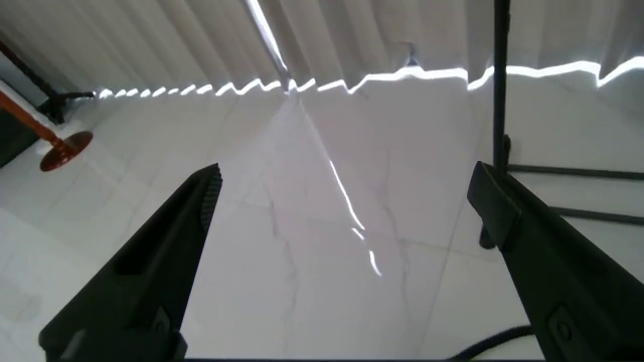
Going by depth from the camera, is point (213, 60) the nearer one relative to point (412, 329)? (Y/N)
N
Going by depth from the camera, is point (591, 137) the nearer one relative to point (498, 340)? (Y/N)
N
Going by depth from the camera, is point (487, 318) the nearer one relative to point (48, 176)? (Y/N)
Y
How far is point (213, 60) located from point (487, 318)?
about 175.7 cm
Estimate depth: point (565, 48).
about 112.1 cm
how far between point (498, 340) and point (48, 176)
about 259.9 cm
